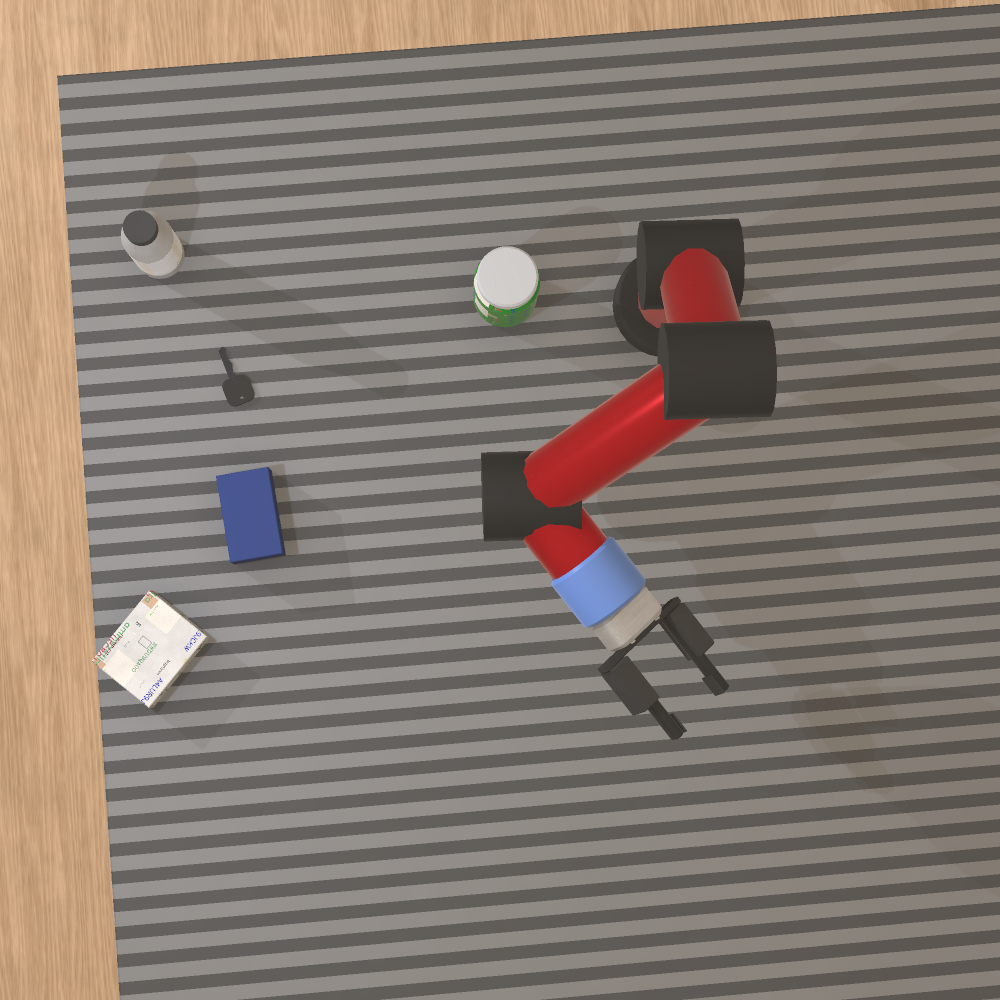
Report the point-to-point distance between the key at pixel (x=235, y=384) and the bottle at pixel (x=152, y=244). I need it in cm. Roughly 16cm
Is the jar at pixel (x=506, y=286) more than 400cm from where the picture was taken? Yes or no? No
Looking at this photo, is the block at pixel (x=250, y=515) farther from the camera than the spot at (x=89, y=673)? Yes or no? No
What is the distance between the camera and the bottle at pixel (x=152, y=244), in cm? Roughly 167cm
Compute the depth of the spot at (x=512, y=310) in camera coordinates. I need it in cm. Roughly 169cm
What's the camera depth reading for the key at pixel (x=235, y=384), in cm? Roughly 176cm
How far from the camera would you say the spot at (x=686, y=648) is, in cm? Roughly 161cm
